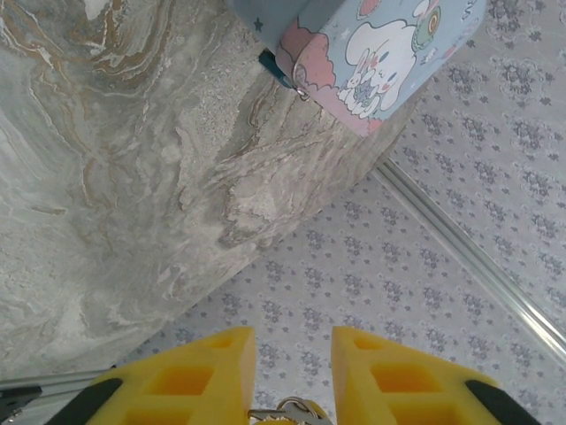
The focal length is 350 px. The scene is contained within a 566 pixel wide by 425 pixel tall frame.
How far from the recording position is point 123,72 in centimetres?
19.2

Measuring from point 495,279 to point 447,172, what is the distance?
0.263 meters

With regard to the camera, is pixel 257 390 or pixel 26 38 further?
pixel 257 390

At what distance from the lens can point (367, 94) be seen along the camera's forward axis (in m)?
0.240

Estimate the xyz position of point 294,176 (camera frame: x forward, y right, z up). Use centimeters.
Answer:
(49.3, 1.1, 5.1)

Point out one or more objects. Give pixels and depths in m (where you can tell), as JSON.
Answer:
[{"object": "small teal padlock", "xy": [272, 67]}, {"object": "silver key ring", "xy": [292, 412]}, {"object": "light-blue cartoon tin", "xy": [380, 53], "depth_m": 0.206}]

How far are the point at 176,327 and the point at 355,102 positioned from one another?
2.034ft

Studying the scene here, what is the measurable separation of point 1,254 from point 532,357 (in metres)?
0.889

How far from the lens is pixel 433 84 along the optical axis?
1.941ft

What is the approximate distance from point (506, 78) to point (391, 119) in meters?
0.168

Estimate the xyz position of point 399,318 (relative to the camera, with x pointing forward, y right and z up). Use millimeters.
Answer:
(733, 237, -223)

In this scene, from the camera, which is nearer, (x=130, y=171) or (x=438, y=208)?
(x=130, y=171)

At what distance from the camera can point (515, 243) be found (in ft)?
2.182

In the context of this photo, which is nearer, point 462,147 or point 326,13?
point 326,13

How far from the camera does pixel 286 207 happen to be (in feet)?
1.875

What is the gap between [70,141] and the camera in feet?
0.669

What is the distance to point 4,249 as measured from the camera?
23.6 centimetres

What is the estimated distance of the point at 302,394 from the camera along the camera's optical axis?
0.672 m
